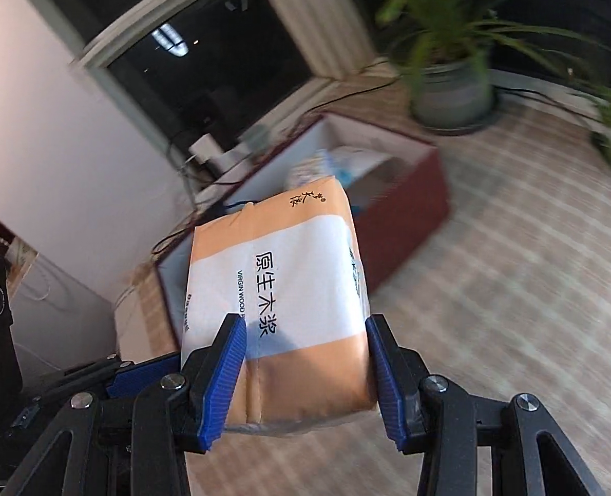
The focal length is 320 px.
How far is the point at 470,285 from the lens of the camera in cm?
27.7

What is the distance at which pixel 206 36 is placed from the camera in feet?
1.643

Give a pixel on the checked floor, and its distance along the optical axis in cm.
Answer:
[532, 345], 21.4 cm

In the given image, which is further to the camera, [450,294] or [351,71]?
[351,71]

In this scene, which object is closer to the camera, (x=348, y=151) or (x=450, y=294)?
(x=450, y=294)

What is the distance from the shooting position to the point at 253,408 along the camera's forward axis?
109 millimetres

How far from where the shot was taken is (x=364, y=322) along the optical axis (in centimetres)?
11.3

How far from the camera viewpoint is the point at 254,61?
1.921ft

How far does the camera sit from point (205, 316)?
0.140 m

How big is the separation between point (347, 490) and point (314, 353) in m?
0.210

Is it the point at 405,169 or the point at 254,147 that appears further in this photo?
the point at 254,147

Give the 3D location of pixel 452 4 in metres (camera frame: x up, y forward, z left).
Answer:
(0.296, 0.271, -0.182)

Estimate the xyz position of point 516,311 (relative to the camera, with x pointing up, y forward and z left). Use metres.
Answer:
(-0.059, 0.238, -0.192)

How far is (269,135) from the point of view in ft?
2.089

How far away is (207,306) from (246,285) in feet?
0.078

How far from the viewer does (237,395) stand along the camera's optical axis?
114 mm

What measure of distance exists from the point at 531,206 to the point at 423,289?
15.8cm

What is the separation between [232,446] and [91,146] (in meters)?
0.504
